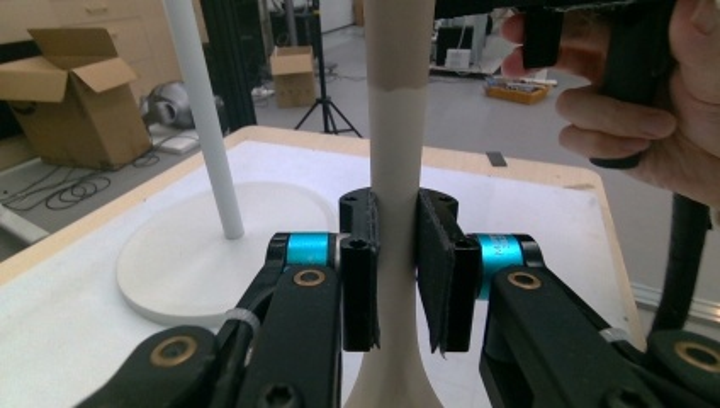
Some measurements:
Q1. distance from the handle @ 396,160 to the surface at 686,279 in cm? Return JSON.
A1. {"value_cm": 23.9}

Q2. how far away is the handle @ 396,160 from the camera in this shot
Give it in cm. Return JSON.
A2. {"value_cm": 8.5}

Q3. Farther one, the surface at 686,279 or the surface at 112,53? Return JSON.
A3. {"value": "surface at 112,53"}

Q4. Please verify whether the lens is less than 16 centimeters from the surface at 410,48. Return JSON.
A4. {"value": true}

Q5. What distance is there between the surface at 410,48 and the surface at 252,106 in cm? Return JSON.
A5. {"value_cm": 142.0}

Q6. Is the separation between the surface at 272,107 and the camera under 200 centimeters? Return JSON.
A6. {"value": false}

